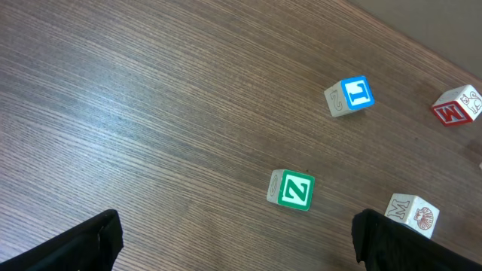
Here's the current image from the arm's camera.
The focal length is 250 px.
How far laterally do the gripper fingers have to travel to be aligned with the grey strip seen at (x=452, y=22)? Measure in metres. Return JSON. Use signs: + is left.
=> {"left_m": -0.234}
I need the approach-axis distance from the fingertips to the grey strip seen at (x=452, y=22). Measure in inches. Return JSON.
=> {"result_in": 8.9}
